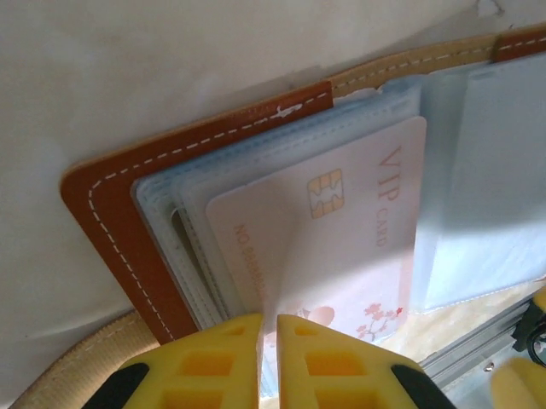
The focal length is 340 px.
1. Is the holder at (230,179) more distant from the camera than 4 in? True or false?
False
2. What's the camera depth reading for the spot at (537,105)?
3.6 in
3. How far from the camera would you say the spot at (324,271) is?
3.7 in
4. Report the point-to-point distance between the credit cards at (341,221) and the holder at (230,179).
1.3 in
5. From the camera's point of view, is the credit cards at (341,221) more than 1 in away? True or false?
True
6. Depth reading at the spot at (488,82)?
3.3 in
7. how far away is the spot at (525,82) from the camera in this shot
3.4 in
